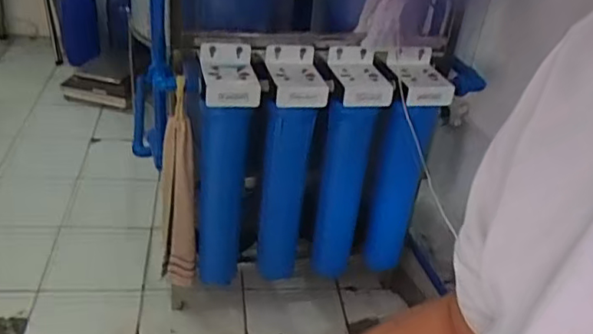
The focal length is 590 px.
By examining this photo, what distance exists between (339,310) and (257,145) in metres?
0.66

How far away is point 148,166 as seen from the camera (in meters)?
2.37

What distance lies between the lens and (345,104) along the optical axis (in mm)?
1334

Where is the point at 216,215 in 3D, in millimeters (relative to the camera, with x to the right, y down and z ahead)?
(-219, 133, 1610)

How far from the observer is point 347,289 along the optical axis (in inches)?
74.33

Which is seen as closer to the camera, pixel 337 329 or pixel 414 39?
pixel 414 39

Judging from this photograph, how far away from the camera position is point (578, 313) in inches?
7.40

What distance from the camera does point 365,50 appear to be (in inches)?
56.78

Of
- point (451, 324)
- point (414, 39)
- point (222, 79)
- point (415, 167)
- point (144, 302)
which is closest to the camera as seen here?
point (451, 324)

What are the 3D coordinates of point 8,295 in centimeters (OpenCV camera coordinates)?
(-83.2, 37.3, 169.0)

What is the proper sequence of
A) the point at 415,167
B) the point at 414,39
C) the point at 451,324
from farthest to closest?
the point at 415,167 > the point at 414,39 > the point at 451,324

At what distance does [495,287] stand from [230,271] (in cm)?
155.7

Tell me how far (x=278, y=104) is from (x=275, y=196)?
0.38 meters

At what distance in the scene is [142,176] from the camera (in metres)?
2.36

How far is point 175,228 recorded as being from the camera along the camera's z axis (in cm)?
151.1

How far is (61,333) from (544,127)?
5.354 ft

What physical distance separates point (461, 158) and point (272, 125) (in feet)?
2.53

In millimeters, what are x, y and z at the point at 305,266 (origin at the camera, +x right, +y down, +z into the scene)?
(28, 305, 1811)

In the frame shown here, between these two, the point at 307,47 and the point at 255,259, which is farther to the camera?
the point at 255,259

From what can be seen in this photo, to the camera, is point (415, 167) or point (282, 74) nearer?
point (282, 74)

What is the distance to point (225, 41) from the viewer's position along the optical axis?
1.34 metres

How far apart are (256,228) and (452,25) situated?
29.83 inches

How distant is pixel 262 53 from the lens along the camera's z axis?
1369 millimetres
